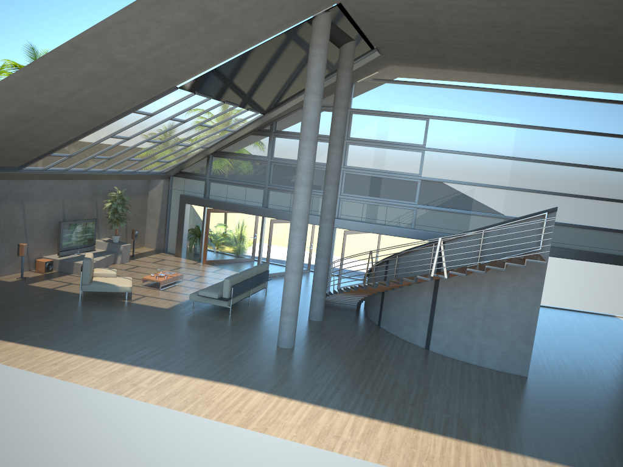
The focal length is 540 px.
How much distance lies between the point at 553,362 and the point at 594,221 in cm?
563

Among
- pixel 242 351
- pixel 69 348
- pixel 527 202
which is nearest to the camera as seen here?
pixel 69 348

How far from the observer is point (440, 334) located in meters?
12.2

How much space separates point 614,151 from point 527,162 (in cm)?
246

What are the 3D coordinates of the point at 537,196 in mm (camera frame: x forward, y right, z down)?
(16238, 6802, -1126)

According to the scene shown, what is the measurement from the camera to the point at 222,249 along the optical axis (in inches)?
761

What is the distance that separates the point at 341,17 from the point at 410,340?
740 cm

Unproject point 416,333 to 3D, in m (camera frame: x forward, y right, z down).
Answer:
(12.68, 2.47, 2.35)

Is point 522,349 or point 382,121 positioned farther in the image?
point 382,121

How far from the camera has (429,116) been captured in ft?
53.7

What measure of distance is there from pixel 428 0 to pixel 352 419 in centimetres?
746

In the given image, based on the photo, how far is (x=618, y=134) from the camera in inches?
617

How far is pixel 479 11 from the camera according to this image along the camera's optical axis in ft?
33.2

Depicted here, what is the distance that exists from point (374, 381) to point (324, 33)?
685cm

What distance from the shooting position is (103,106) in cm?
1121

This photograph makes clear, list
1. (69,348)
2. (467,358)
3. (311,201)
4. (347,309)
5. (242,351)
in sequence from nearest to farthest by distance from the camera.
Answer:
(69,348), (242,351), (467,358), (347,309), (311,201)

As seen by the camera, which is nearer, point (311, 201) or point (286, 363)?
point (286, 363)

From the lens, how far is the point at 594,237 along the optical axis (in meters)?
16.2

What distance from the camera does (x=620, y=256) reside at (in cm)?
1586

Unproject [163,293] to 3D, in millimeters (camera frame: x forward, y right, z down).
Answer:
(14664, -4010, 1629)

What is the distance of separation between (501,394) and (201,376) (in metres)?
5.67

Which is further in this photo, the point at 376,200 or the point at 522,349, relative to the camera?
the point at 376,200

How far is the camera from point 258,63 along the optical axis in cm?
1198
